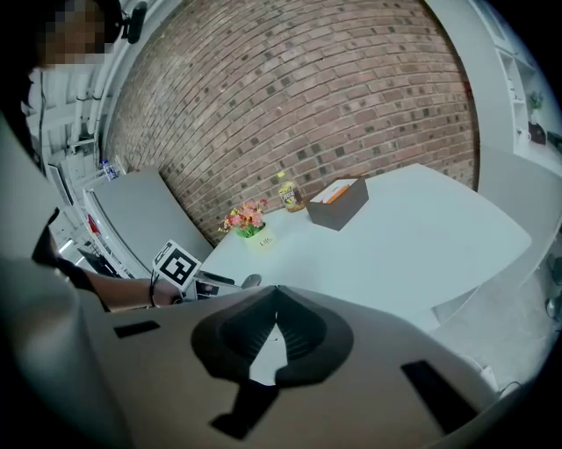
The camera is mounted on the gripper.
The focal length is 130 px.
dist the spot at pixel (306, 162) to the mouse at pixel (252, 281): 23.0 inches.
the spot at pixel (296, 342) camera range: 3.0 inches.
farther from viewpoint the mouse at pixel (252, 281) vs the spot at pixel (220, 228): The spot at pixel (220, 228).
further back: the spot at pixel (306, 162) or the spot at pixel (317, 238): The spot at pixel (306, 162).
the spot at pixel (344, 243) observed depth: 13.4 inches.
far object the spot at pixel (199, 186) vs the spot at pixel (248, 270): The spot at pixel (199, 186).
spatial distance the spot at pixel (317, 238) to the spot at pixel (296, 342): 14.0 inches.
